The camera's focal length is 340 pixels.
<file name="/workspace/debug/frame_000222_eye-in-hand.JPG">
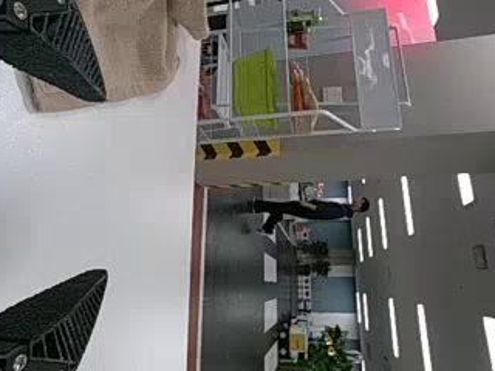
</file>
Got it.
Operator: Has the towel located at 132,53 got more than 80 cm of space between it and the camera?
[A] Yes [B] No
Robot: B
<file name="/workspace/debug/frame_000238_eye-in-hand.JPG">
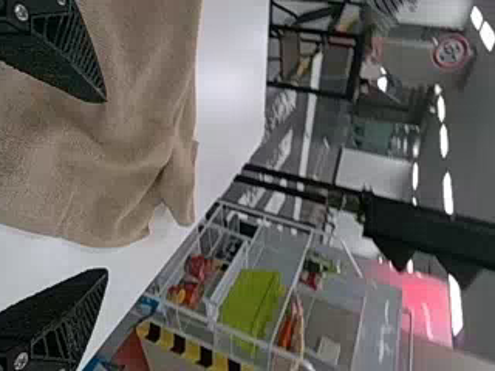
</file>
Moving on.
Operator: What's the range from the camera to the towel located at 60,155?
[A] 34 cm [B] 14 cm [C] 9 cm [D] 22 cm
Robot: A
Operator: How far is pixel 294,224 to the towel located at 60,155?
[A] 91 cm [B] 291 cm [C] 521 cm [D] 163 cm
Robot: D
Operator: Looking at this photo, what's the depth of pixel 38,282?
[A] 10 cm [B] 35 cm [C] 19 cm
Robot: B
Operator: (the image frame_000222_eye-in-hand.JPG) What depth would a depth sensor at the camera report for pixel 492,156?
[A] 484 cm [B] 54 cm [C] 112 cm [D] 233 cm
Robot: D
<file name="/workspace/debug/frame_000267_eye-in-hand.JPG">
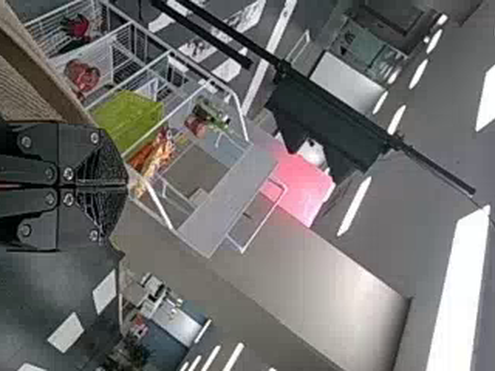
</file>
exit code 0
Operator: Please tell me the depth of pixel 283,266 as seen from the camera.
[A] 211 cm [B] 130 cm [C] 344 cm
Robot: A
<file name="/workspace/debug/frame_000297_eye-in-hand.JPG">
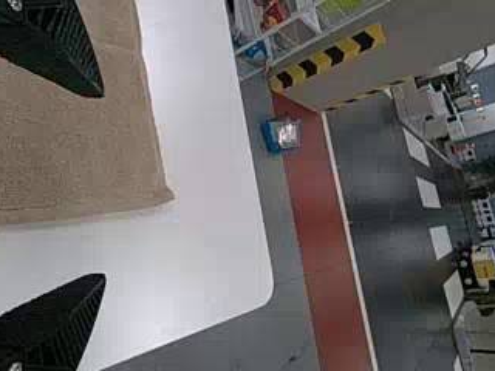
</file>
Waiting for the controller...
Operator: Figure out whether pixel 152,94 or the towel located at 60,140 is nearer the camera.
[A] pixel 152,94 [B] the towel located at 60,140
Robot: B
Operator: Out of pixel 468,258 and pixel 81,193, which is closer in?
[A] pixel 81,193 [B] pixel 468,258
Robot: A
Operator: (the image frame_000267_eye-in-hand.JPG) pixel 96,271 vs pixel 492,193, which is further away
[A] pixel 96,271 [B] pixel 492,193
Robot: A
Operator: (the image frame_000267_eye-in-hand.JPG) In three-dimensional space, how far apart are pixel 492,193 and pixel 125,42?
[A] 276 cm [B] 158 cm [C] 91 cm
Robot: A
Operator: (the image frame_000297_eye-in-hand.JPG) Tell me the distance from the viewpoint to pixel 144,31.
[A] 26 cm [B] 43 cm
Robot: B
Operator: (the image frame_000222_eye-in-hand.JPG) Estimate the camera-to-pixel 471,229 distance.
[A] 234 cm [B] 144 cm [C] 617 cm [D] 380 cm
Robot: D
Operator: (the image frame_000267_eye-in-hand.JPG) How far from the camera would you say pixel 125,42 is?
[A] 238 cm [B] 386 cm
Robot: A
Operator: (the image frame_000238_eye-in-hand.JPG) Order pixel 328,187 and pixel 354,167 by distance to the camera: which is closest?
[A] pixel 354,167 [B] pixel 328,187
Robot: B
